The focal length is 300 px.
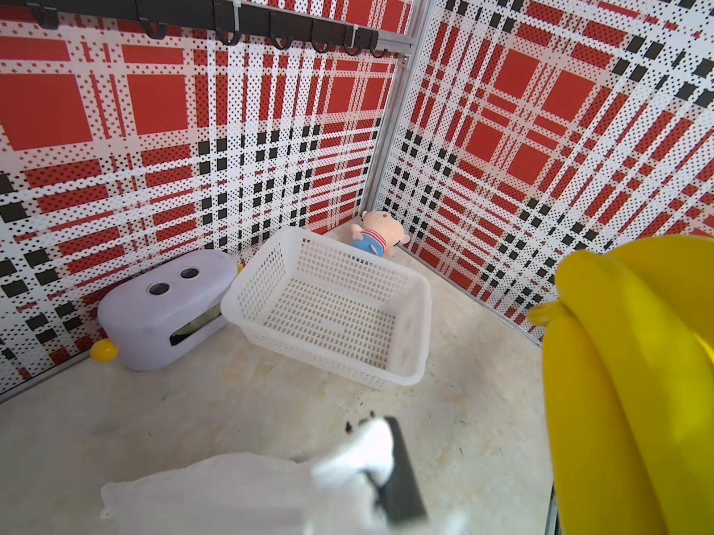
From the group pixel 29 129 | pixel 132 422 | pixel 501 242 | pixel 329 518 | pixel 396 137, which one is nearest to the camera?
pixel 329 518

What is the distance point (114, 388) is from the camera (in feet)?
1.57

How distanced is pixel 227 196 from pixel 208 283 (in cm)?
17.3

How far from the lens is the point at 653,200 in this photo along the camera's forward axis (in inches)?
22.05

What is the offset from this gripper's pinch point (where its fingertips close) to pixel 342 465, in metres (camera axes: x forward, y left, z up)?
(0.031, 0.012, -0.028)

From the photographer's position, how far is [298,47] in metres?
0.51

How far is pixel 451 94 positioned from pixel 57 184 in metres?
0.74

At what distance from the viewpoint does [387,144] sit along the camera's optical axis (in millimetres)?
864

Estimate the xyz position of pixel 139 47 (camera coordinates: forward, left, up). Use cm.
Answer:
(36.2, 24.9, 23.8)

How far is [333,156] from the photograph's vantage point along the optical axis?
765 millimetres

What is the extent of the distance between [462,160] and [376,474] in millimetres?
803

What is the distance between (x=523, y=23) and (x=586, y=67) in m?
0.15

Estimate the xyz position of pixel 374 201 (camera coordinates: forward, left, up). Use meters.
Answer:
(0.971, -0.060, 0.201)

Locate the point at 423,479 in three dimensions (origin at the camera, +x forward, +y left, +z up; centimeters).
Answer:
(47.9, -10.9, -31.9)

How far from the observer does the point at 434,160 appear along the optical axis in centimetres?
81.1

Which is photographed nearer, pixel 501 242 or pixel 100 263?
pixel 100 263

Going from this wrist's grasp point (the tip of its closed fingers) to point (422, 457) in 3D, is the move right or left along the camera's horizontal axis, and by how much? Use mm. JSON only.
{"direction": "right", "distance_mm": 106}

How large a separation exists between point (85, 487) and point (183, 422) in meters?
0.11

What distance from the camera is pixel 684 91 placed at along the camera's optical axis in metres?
0.48

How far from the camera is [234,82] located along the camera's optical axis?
0.47 metres

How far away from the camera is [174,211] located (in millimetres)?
524

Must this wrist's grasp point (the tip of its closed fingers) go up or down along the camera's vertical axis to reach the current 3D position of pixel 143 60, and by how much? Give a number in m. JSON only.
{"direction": "up", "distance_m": 0.279}

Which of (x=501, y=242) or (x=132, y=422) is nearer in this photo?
(x=132, y=422)

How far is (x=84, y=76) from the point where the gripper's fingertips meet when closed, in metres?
0.46

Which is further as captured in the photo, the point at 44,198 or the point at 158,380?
the point at 158,380

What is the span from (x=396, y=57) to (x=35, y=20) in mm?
633

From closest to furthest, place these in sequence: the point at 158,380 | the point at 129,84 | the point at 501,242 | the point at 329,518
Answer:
1. the point at 329,518
2. the point at 129,84
3. the point at 158,380
4. the point at 501,242
